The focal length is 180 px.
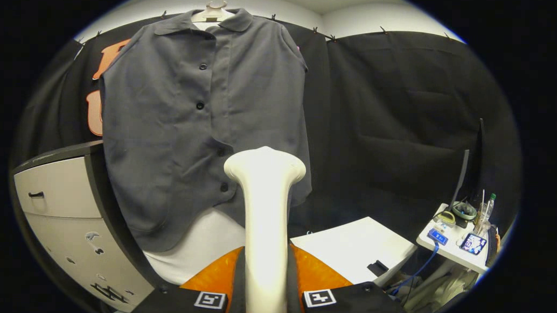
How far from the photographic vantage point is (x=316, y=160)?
52.44 inches

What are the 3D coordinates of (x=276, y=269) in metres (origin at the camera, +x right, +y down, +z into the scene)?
(0.000, 0.083, 0.092)

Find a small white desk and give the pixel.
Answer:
[454,237]

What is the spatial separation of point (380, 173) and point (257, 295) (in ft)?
3.966

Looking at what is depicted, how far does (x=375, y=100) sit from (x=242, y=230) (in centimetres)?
120.2

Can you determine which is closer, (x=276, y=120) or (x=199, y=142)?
(x=199, y=142)

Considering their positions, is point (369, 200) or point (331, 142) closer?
point (369, 200)

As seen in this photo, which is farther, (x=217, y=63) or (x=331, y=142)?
(x=331, y=142)

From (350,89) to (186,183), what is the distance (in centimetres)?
130.4

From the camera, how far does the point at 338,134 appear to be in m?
1.289

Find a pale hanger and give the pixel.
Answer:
(211, 12)

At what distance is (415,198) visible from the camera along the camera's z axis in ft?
2.825

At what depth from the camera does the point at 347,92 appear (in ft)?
3.922

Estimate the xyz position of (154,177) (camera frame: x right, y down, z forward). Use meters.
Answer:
(-0.230, 0.039, 0.269)

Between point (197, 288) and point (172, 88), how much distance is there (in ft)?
1.183

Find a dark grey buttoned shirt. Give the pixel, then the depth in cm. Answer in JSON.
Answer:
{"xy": [192, 120], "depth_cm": 30.0}

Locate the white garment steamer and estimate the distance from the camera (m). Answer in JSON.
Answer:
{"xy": [265, 228], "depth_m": 0.118}

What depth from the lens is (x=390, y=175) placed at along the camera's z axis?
0.997 m

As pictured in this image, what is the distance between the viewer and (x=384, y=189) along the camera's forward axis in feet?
3.393

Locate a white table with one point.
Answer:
(354, 247)

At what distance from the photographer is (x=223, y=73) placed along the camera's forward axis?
0.319 metres

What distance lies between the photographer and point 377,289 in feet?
0.170
